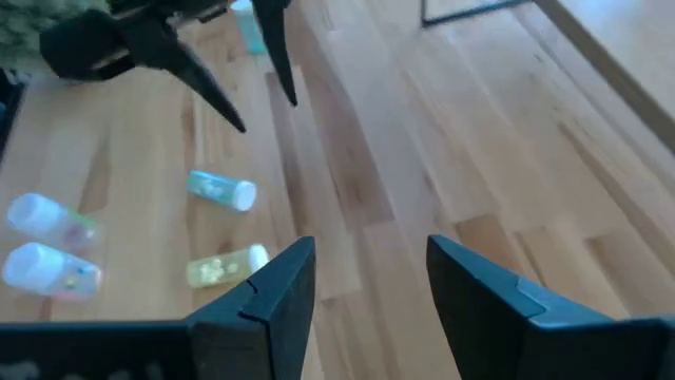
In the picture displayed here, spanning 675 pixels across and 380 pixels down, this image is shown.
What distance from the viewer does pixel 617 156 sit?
1.002 ft

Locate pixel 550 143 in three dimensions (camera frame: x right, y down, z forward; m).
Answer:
(0.193, -0.044, 0.320)

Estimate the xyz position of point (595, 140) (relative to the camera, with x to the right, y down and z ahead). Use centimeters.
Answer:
(23.4, -4.6, 31.6)

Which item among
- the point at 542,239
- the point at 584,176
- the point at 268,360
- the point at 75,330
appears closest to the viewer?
the point at 75,330

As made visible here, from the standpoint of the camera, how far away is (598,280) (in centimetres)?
25.7

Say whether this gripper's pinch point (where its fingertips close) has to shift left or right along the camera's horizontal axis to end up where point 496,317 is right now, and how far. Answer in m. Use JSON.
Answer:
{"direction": "right", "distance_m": 0.019}

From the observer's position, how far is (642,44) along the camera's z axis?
0.171 metres

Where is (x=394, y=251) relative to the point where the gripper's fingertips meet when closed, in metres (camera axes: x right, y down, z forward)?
(0.031, 0.033, 0.177)

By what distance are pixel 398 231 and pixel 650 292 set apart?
188 millimetres

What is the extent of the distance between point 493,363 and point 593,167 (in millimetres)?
308

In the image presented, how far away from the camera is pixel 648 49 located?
169 millimetres

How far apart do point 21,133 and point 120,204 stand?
199 mm

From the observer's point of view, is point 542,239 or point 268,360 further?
point 542,239

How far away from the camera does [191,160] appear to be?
360mm

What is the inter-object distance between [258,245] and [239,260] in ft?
0.068

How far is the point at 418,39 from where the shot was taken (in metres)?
0.413

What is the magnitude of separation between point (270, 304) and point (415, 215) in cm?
24.9

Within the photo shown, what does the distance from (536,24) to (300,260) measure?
17.75 inches

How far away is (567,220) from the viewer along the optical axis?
0.928 feet

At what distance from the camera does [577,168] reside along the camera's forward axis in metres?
0.305

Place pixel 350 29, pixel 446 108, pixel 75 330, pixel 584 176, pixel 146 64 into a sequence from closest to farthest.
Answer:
pixel 75 330
pixel 146 64
pixel 584 176
pixel 446 108
pixel 350 29

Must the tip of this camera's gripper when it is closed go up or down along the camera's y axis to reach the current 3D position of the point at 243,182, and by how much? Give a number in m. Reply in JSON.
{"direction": "up", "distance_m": 0.026}

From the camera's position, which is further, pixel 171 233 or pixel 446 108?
pixel 446 108

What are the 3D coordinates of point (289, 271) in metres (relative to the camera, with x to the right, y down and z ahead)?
(-0.013, 0.018, 0.077)

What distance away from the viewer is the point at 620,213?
28.0 centimetres

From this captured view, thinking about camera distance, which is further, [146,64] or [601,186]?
[601,186]

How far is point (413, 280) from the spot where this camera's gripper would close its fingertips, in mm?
178
